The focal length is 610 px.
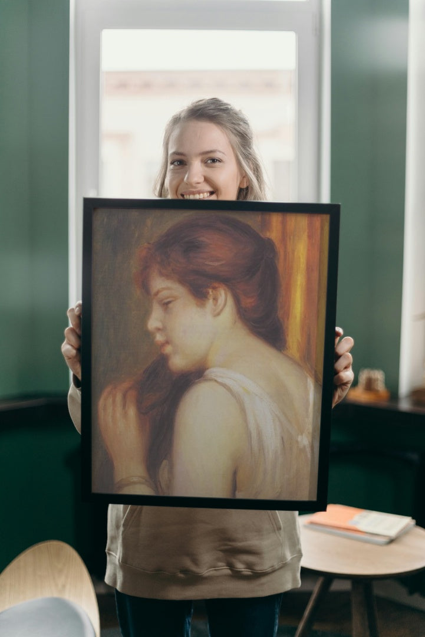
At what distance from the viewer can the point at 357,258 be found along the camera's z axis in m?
2.57

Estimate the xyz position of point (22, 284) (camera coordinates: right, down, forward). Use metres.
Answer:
(-0.77, -0.14, 2.47)

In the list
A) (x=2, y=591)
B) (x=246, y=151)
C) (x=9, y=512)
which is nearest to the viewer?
(x=2, y=591)

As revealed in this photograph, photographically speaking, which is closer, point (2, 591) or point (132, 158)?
point (2, 591)

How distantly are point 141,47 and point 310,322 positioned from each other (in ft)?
6.61

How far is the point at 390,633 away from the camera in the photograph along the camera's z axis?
227 cm

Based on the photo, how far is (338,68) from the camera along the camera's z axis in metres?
2.48

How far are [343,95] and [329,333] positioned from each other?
1.86 m

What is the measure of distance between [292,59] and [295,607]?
7.36 feet

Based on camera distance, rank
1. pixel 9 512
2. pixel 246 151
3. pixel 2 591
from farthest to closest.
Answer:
pixel 9 512 > pixel 246 151 > pixel 2 591

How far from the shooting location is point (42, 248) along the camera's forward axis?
8.20ft

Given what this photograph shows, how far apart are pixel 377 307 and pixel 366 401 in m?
0.41

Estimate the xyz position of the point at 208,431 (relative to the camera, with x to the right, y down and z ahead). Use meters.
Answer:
(-0.01, 0.18, 0.95)

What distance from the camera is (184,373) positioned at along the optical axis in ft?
3.09

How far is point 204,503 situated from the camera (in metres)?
0.94

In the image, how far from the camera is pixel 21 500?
243 cm

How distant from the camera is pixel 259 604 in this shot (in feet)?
3.42

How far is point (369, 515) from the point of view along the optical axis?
196 cm

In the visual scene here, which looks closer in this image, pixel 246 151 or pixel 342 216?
pixel 246 151

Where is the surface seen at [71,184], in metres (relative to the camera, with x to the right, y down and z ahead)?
(-0.58, -0.55, 2.51)

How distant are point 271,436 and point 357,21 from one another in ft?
6.99

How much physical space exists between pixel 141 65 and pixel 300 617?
91.8 inches

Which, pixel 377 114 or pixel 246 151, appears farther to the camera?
pixel 377 114
